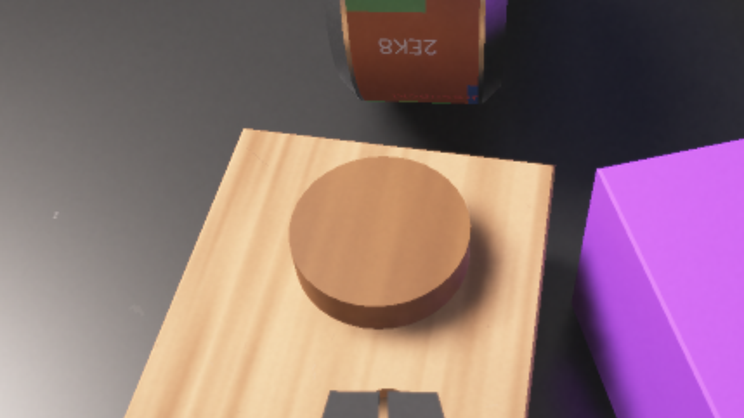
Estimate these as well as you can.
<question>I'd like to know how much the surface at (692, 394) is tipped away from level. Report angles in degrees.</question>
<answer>89</answer>
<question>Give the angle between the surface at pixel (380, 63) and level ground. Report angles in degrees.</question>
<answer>81</answer>
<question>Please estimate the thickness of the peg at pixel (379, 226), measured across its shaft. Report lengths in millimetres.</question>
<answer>31</answer>
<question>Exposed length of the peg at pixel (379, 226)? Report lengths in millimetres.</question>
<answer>7</answer>
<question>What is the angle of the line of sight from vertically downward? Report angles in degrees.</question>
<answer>37</answer>
